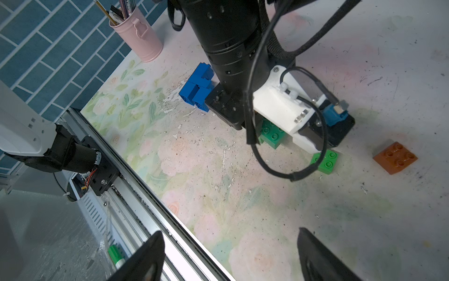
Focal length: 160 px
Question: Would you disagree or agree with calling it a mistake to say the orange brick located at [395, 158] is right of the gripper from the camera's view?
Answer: Disagree

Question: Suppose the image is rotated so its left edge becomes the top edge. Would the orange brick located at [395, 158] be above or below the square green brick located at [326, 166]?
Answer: Below

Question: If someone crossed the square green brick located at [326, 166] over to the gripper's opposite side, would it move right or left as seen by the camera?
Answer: Left

